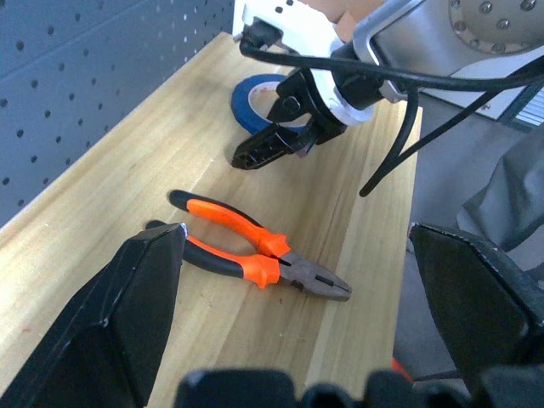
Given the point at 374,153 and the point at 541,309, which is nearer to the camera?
the point at 541,309

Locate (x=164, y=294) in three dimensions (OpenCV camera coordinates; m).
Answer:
(-0.027, 0.022, 0.084)

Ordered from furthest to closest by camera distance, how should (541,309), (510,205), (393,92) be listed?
(510,205) → (393,92) → (541,309)

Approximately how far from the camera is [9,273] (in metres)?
0.23

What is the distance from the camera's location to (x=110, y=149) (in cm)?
30.4

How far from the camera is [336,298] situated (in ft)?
0.81

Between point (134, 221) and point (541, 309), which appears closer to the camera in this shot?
point (541, 309)

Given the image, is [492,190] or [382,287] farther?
[492,190]

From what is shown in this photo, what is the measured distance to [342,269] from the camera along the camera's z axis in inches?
10.83

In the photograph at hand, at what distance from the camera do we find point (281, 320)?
0.24 m

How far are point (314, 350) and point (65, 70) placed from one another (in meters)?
0.26

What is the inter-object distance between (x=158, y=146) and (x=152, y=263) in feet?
0.86

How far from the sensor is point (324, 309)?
0.821 feet

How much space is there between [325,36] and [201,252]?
174 millimetres

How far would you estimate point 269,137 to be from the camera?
27.4cm

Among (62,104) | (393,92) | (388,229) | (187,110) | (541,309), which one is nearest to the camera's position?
(541,309)

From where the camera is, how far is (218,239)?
0.878 ft

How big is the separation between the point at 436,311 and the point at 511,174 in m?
1.03

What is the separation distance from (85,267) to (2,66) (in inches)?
5.30

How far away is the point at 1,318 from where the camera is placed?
0.21 m

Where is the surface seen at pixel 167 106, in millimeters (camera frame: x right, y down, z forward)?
(-111, -106, 354)

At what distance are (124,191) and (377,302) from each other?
225 mm

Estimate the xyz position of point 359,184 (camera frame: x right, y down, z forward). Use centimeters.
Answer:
(9.0, -2.2, 34.2)
